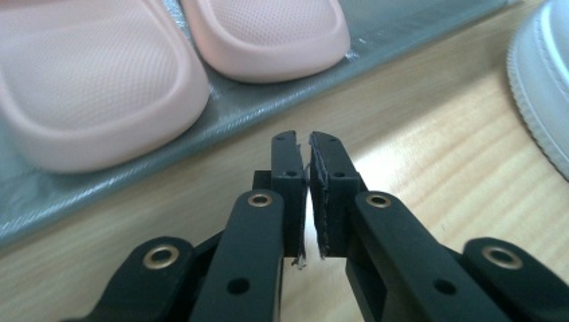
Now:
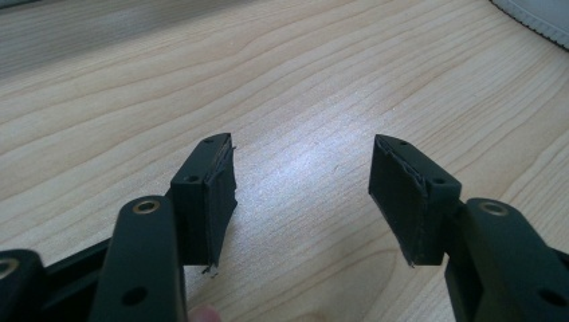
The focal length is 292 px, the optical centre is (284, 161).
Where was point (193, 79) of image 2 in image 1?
out of view
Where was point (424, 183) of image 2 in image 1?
on the gripper
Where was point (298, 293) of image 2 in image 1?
out of view
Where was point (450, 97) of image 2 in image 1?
out of view
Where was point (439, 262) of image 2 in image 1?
on the gripper
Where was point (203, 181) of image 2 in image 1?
on the gripper
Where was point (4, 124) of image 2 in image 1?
out of view
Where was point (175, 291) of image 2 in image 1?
on the gripper
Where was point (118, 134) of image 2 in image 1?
out of view
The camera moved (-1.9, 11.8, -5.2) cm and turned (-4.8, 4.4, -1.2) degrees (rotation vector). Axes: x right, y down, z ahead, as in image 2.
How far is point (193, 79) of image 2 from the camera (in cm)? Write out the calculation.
Same point in image 1: out of view, so can't triangulate
Depth by eye ~ 14.3 cm
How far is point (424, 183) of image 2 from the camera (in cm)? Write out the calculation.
Same point in image 1: it moves with the camera, so can't triangulate
Depth by eye ~ 7.5 cm
